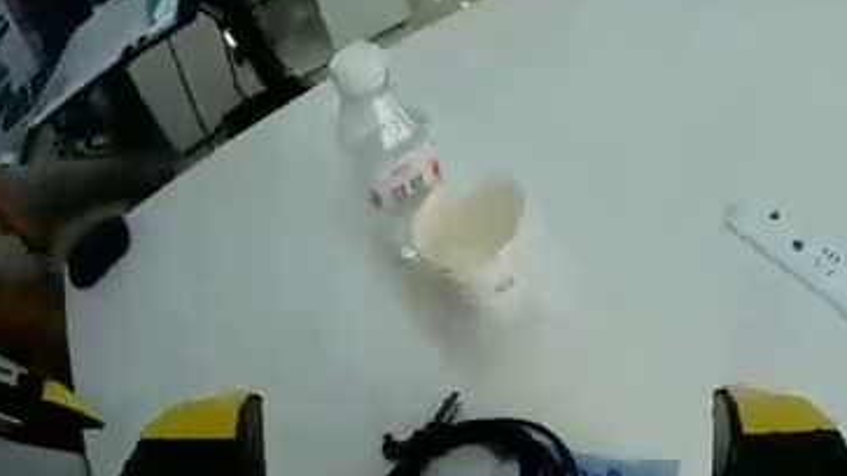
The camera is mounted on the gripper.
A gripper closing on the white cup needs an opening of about six centimetres.
